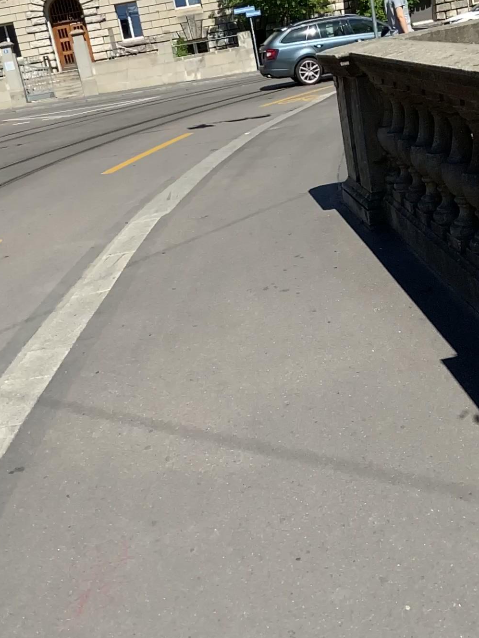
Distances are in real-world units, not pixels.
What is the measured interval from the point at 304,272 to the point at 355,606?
8.23 feet

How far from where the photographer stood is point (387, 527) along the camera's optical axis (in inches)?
81.7

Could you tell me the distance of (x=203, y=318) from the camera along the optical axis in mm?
3822

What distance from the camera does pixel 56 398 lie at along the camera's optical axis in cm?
330

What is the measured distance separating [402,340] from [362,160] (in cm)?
197

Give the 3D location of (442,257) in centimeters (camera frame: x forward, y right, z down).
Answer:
(366, 98, -30)

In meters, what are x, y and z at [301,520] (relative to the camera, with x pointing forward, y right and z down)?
(2.19, 0.18, 0.57)

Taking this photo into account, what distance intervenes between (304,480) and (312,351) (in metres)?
0.94

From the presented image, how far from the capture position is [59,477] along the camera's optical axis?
2.72 metres

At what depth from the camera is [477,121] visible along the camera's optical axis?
2.76 m

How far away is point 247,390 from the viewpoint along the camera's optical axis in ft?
9.88

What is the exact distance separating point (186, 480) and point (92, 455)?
453mm

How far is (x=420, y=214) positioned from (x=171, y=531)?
2.38 meters

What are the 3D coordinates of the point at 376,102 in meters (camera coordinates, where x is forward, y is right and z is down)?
(4.41, 0.81, -1.27)

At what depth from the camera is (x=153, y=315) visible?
4002 mm

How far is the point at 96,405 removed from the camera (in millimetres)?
3162

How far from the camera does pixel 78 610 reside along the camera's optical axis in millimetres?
2063
